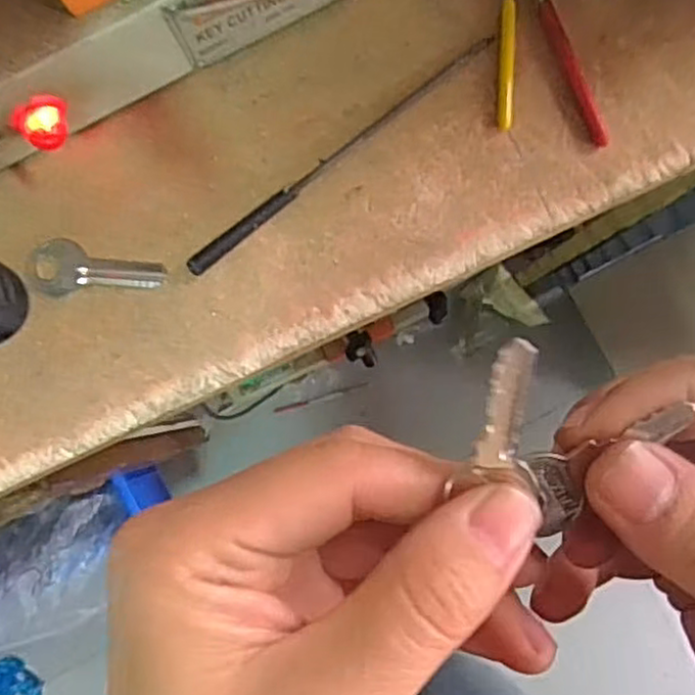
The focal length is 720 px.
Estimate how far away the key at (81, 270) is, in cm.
26.2
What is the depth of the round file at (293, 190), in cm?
26.1
